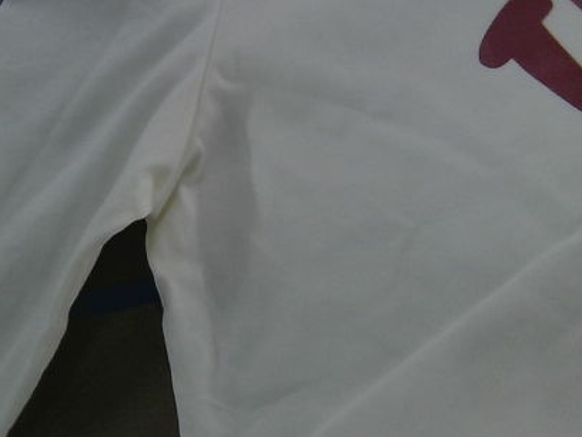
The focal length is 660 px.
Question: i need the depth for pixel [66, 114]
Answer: 26.9 cm

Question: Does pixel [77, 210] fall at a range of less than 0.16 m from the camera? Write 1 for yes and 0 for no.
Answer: 0

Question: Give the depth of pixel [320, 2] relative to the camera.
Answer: 25.1 cm

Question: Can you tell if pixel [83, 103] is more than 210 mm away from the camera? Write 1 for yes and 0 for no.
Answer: 1

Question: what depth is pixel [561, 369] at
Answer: 20.7 cm

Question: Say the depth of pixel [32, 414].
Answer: 24.7 cm

